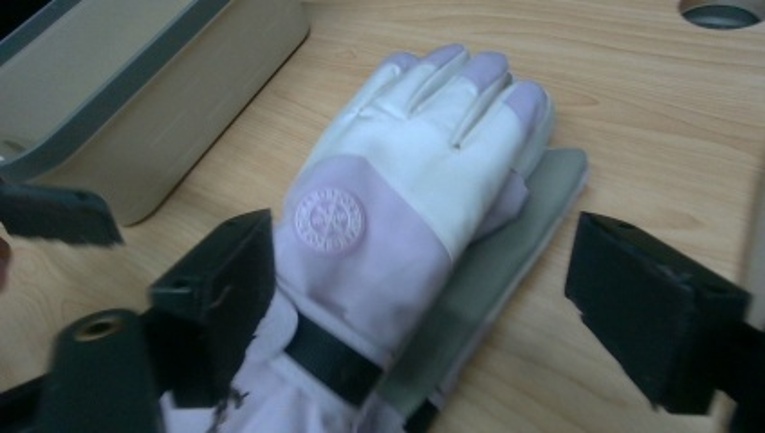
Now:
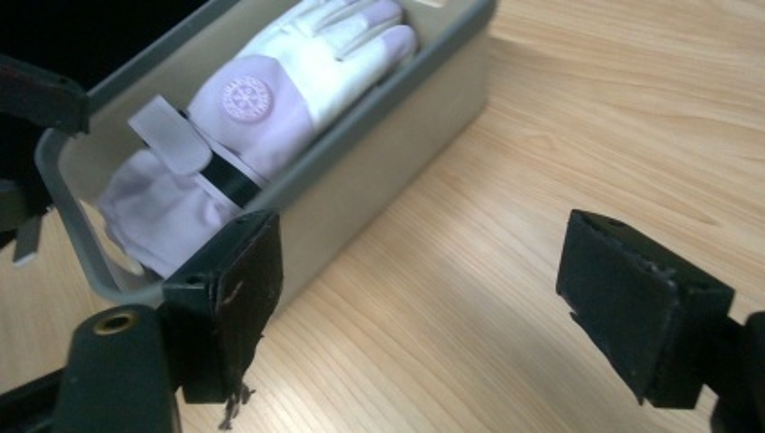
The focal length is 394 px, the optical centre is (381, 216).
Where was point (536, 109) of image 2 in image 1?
[343, 34]
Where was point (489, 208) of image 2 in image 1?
[308, 104]
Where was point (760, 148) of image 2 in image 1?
[482, 26]
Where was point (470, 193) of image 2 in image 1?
[294, 98]
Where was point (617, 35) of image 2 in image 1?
out of view
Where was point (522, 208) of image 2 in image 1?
[330, 98]
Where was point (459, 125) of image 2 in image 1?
[283, 53]
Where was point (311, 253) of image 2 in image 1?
[164, 152]
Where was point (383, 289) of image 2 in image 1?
[230, 175]
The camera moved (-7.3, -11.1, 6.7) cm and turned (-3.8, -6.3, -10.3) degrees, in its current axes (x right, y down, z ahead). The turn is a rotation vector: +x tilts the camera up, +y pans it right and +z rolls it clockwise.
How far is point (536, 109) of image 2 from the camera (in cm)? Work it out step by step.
Same point in image 1: (343, 34)
Lens distortion: small
Corrected for the turn = (343, 34) rotated by (3.8, 6.3, 10.3) degrees = (422, 1)
Parallax in x = 422 - 536 = -114 px
Pixels from centre = 422 - 381 = 41 px
Depth = (focal length * move right - pixels from centre * move ahead) / parallax = (394 * (-7.3) - 41 * 6.7) / (-114) = (-2876.2 - 274.7) / (-114) = -3150.9 / (-114) = 27.6 cm
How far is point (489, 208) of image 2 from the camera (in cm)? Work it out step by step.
Same point in image 1: (308, 104)
Lens distortion: small
Corrected for the turn = (308, 104) rotated by (3.8, 6.3, 10.3) degrees = (374, 69)
Parallax in y = 69 - 208 = -139 px
Pixels from centre = 69 - 216 = -147 px
Depth = (focal length * move down - pixels from centre * move ahead) / parallax = (394 * (-11.1) - (-147) * 6.7) / (-139) = (-4373.4 - (-984.9)) / (-139) = -3388.5 / (-139) = 24.4 cm
